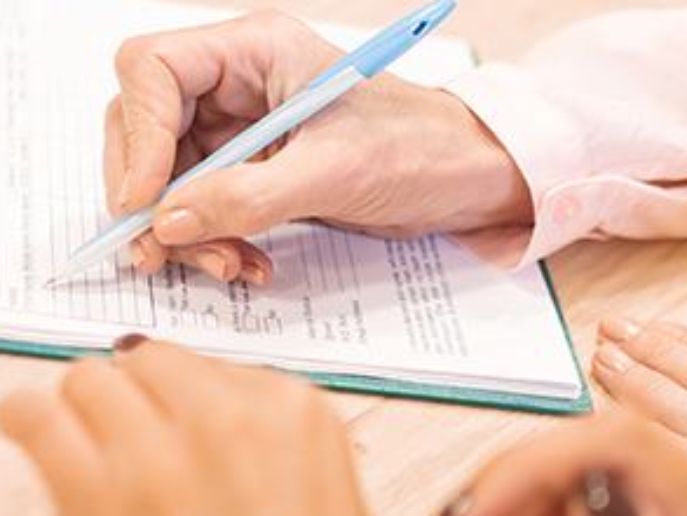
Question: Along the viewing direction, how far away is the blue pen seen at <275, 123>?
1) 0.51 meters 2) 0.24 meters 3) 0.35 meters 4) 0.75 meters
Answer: 4

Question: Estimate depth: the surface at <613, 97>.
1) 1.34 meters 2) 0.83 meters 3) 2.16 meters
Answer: 2

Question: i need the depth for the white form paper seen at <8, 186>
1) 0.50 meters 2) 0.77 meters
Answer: 2

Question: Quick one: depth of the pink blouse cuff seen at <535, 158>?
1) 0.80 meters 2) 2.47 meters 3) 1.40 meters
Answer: 1

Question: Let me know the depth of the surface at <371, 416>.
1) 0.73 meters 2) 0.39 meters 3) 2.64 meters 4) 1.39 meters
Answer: 1

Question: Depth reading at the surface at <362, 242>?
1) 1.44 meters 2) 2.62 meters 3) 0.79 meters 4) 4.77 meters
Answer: 3

